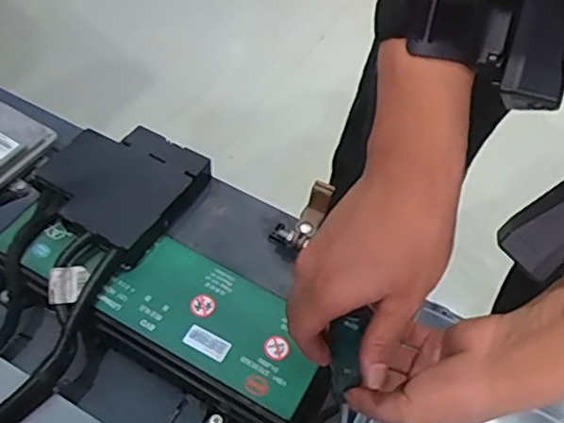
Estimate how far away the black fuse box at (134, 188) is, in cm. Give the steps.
Endpoints: (157, 134), (74, 224)
True size ≈ 13.3 cm
Apparent size = √((157 − 74)² + (224 − 134)²) = 122 px
Focal length ≈ 600 px
Depth = focal length × true size ÷ apparent size = 600 × 13.3 ÷ 122 = 65.4 cm
